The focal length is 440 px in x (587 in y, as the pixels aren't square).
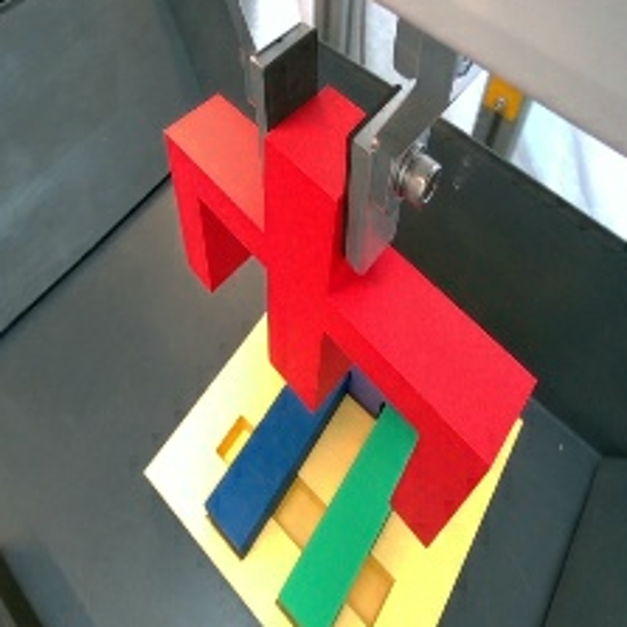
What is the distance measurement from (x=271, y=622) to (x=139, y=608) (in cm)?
12.6

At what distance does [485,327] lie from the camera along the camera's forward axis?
464 mm

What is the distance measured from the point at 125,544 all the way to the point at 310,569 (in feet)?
0.599

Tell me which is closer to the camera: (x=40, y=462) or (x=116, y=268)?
(x=40, y=462)

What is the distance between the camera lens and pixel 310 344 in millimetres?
172

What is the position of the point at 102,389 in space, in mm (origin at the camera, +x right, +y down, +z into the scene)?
(-215, 58, 442)

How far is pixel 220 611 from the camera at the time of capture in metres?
0.367

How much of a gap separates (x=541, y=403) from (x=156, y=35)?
0.559 m

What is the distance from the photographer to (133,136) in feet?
1.747

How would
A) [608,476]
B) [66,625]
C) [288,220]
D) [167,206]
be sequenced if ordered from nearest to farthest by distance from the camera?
[288,220]
[66,625]
[608,476]
[167,206]

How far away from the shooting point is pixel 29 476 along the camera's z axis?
40.4 centimetres

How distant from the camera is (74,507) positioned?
39.5cm

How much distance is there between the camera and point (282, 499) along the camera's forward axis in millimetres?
359

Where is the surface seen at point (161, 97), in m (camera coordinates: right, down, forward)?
(-0.196, -0.209, 0.552)

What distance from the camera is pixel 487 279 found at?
434mm

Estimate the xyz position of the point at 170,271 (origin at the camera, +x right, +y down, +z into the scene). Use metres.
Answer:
(-0.166, -0.037, 0.503)

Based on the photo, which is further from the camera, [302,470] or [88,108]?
[88,108]

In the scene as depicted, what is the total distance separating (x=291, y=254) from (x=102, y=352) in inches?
14.90

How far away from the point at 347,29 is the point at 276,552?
0.406m

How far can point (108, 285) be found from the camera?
0.493m

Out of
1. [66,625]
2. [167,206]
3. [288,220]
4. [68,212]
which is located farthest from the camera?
[167,206]

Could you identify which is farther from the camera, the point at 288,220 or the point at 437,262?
the point at 437,262

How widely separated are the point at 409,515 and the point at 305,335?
0.071 meters
